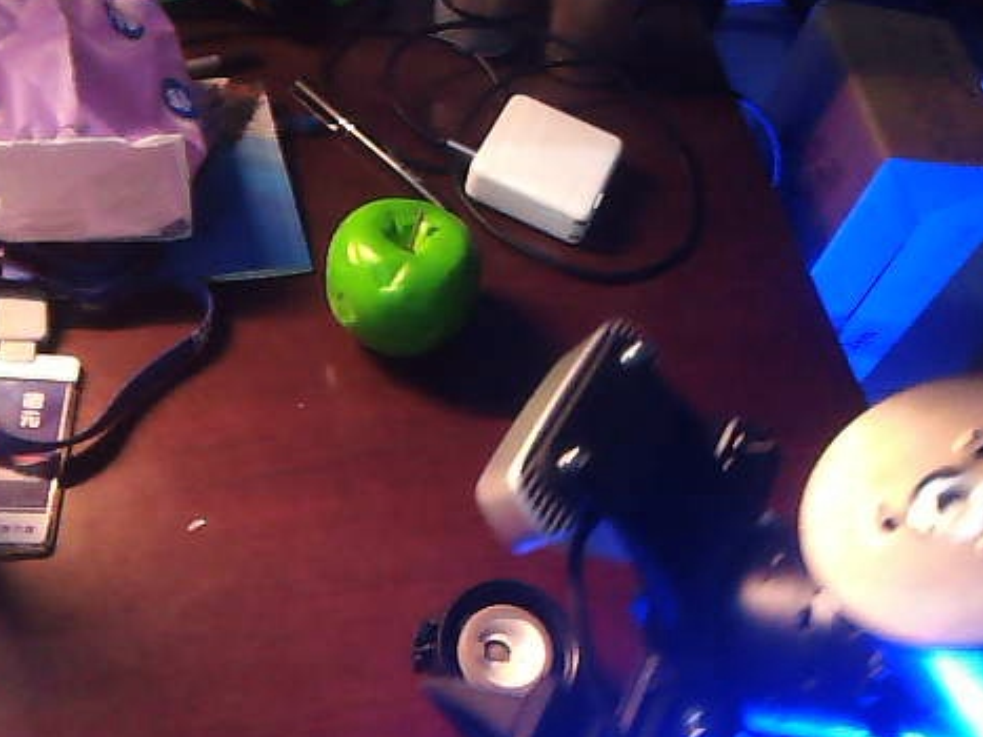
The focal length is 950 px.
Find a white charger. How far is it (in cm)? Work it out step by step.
Pixel: (542, 167)
Endpoints: (485, 140), (602, 194)
Apparent size = sqrt((602 - 485)^2 + (194 - 140)^2) = 129 px
Physical size ≈ 7.8 cm
Distance from the camera = focal length * physical size / apparent size = 950 * 7.8 / 129 = 57.4 cm
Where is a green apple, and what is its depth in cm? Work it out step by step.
Pixel: (400, 274)
Endpoints: (403, 198), (403, 354)
Apparent size = 354 - 198 = 156 px
Physical size ≈ 8.0 cm
Distance from the camera = focal length * physical size / apparent size = 950 * 8.0 / 156 = 48.7 cm
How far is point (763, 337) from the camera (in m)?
0.573
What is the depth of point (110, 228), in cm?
48.6
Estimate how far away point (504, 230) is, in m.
0.582
